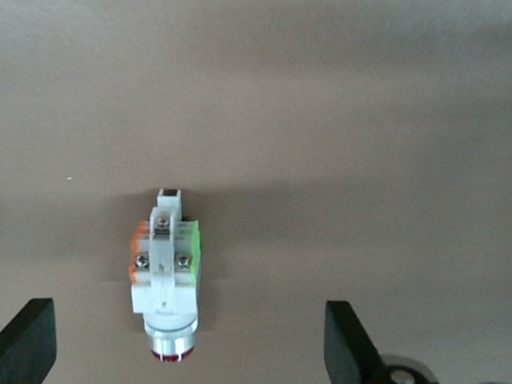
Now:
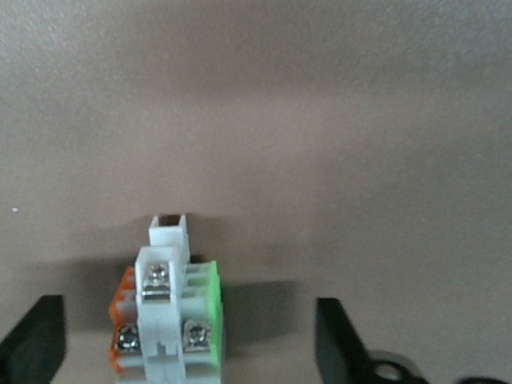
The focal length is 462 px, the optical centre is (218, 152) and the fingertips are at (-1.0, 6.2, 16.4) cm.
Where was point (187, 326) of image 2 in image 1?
[178, 256]
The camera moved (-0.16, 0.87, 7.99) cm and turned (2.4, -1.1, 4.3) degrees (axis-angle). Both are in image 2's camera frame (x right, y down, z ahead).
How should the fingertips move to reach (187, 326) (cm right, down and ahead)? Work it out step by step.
Match in image 1: (178, 256)
Lens distortion: small
Corrected for the turn = (178, 256) rotated by (-2.4, 1.1, -4.3) degrees = (195, 279)
Disparity in y = 279 − 326 = -47 px
Pixels from centre = 279 − 152 = 127 px
Depth = (focal length × move down − pixels from centre × move ahead) / disparity = (462 × 0.87 − 127 × 7.99) / (-47) = (401.94 − 1014.73) / (-47) = -612.79 / (-47) = 13.0 cm
Right of the camera = (x − centre x) × depth / focal length = (187 − 218) × 13.0 / 462 = -0.9 cm
Down from the camera = (y − centre y) × depth / focal length = (326 − 152) × 13.0 / 462 = 4.9 cm
Offset = (right, down, depth) − fingertips = (-0.9, 4.9, 13.0) − (-1.0, 6.2, 16.4) = (0.1, -1.3, -3.4) cm
Would the fingertips close on that exact spot? maybe
